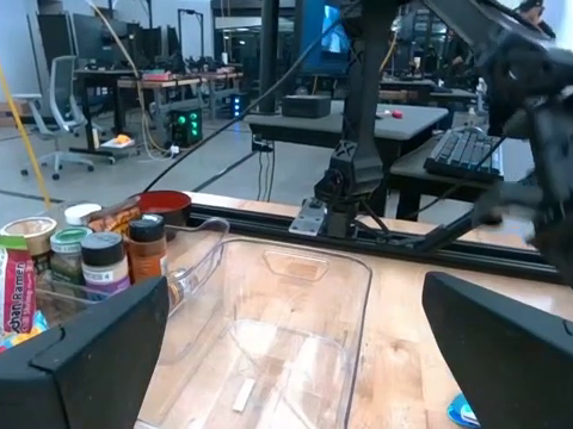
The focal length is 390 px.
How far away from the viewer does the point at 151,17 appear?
477.1 centimetres

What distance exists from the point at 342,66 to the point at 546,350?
3.462ft

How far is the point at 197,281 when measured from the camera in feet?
1.765

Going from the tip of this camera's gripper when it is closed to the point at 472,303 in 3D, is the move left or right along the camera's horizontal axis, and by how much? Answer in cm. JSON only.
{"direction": "right", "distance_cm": 3.9}

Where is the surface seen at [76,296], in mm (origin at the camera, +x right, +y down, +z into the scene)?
(-229, 89, 404)

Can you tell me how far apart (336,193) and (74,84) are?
405.7 cm

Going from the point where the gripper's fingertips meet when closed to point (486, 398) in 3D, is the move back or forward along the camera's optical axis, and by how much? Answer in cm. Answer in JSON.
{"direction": "back", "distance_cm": 2.5}

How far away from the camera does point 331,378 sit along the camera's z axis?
1.303 feet

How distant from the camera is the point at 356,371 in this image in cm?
40.9

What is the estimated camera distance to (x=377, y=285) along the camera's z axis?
22.35 inches

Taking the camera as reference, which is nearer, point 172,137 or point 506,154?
point 506,154

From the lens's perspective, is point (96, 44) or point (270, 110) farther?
point (96, 44)

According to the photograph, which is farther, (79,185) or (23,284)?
(79,185)

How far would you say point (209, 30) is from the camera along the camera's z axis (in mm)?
5160

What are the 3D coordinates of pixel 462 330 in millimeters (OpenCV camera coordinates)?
(40, 27, 92)

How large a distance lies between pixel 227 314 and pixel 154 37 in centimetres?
491.8

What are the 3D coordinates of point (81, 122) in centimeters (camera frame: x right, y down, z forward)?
(-203.5, -92.1, 368.9)

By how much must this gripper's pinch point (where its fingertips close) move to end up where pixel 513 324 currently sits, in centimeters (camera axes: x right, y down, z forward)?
(4.1, 0.1, -3.4)

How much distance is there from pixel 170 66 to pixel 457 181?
4560 millimetres

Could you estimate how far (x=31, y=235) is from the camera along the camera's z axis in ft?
1.323

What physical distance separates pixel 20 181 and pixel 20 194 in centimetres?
34.9

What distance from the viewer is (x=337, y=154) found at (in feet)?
2.070

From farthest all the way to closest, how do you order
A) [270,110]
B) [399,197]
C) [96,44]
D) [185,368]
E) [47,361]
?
[96,44], [270,110], [399,197], [185,368], [47,361]

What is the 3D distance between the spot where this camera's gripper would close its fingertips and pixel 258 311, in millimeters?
399

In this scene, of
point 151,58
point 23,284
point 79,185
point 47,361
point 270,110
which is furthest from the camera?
point 151,58

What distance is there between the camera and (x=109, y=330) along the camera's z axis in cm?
7.1

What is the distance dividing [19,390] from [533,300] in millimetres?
632
